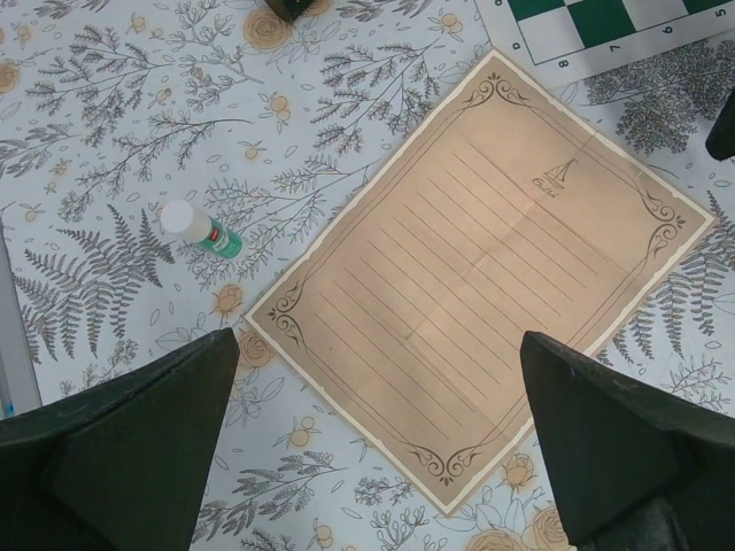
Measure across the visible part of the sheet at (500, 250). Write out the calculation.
Actual size ≈ 25.2 cm
Edge pixels: (347, 418), (604, 137)
Apparent size = √((604 − 347)² + (418 − 137)²) = 381 px
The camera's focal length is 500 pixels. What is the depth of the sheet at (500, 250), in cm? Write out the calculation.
Depth = focal length × actual size / apparent size = 500 × 25.2 / 381 = 33.1 cm
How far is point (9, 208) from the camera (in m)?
0.373
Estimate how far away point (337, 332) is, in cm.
32.6
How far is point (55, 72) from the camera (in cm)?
38.9
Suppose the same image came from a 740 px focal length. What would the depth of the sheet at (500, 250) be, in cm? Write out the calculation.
Depth = focal length × actual size / apparent size = 740 × 25.2 / 381 = 48.9 cm
